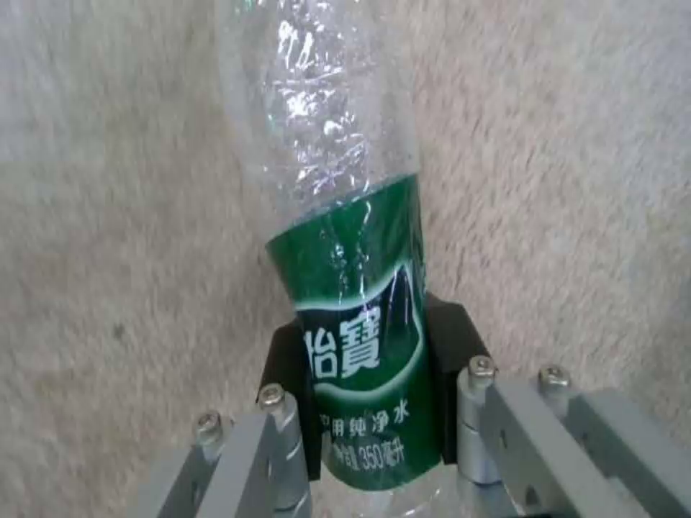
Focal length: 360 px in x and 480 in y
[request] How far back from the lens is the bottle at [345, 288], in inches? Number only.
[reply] 3.7
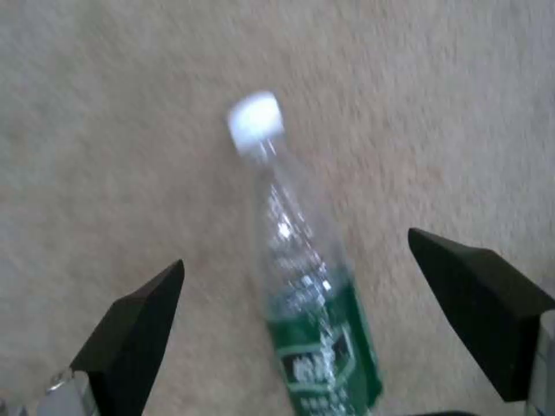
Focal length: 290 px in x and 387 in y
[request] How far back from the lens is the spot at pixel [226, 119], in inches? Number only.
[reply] 7.3
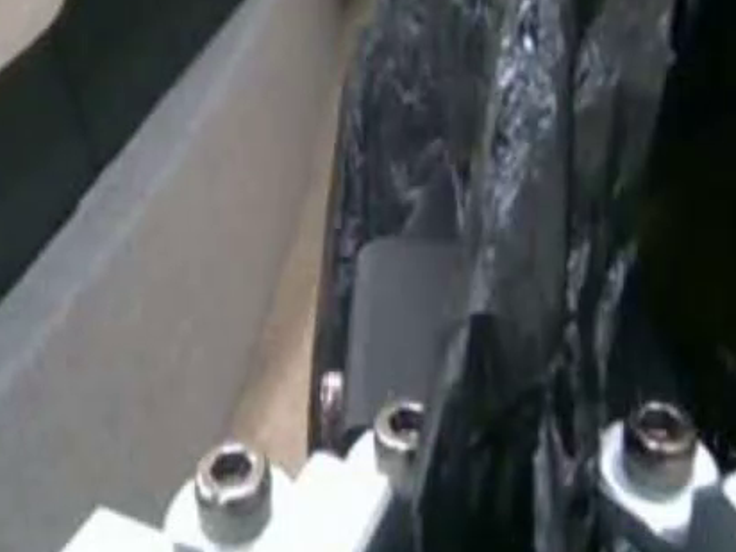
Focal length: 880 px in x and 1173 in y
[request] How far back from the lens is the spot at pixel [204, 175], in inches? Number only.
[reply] 25.4
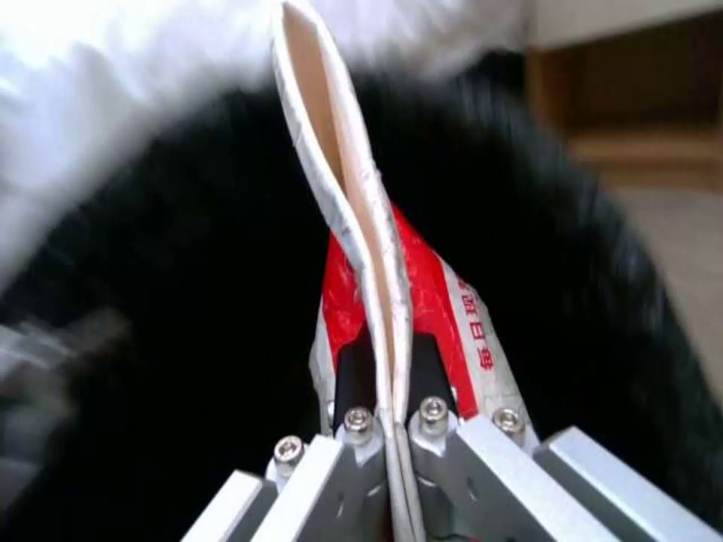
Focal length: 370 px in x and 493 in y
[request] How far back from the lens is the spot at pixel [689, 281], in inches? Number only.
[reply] 22.3
